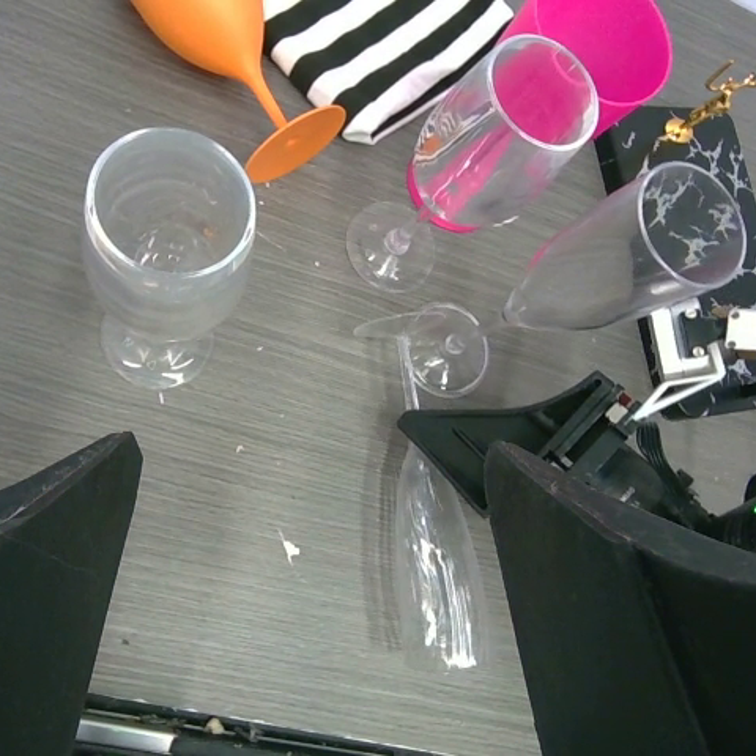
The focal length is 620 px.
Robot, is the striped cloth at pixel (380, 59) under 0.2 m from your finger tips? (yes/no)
no
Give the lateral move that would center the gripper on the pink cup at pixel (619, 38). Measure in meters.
0.164 m to the right
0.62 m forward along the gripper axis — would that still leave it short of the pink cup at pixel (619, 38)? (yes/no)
no
